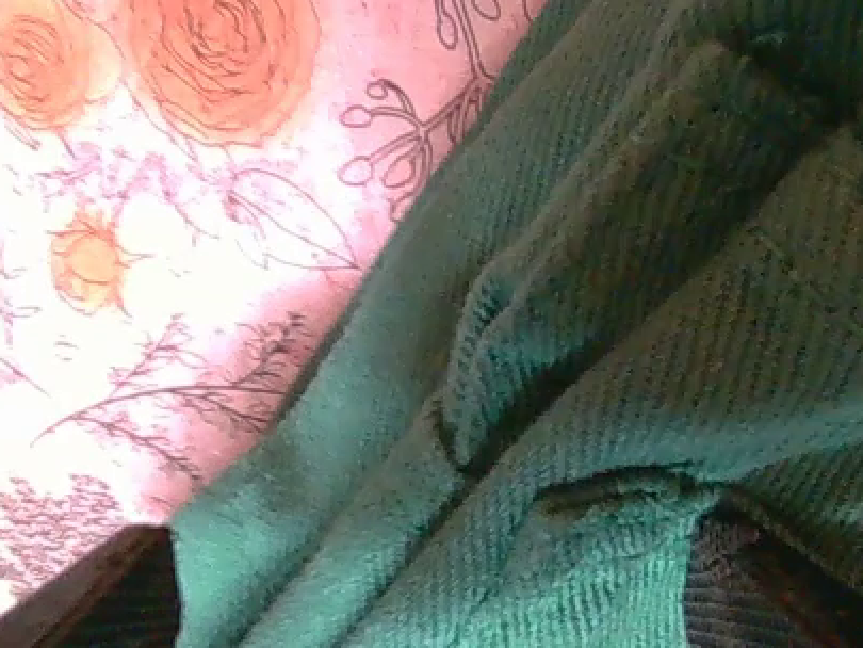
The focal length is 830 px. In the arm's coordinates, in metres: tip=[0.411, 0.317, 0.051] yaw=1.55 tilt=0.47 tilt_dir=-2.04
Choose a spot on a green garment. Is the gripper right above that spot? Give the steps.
Green garment: pixel (751, 246)
Going straight down, the gripper lands at: (441, 548)
Gap right in the picture ≈ 0.031 m
Gap up in the picture ≈ 0.039 m
Picture right, in the arm's axes = (cos(yaw), sin(yaw)) = (cos(1.55), sin(1.55)) = (0.021, 1.000)
Picture up, in the arm's axes = (-sin(yaw), cos(yaw)) = (-1.000, 0.021)
Move = gap right × picture right + gap up × picture up = 0.031 × (0.021, 1.000) + 0.039 × (-1.000, 0.021) = (-0.038, 0.032) m
Goal = tip + move = (0.411, 0.317) + (-0.038, 0.032) = (0.373, 0.349) m
Length of the move = √((-0.038)² + 0.032²) = 0.050 m
Lined up (within 0.02 m)? 0.050 ≥ 0.02, so no
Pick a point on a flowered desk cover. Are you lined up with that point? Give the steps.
Flowered desk cover: pixel (111, 47)
Going straight down, the gripper lands at: (441, 548)
Gap right in the picture ≈ -0.075 m
Gap up in the picture ≈ 0.058 m
Picture right, in the arm's axes = (cos(yaw), sin(yaw)) = (cos(1.55), sin(1.55)) = (0.021, 1.000)
Picture up, in the arm's axes = (-sin(yaw), cos(yaw)) = (-1.000, 0.021)
Move = gap right × picture right + gap up × picture up = -0.075 × (0.021, 1.000) + 0.058 × (-1.000, 0.021) = (-0.060, -0.074) m
Goal = tip + move = (0.411, 0.317) + (-0.060, -0.074) = (0.351, 0.243) m
Length of the move = √((-0.060)² + (-0.074)²) = 0.095 m
Lined up (within 0.02 m)? 0.095 ≥ 0.02, so no
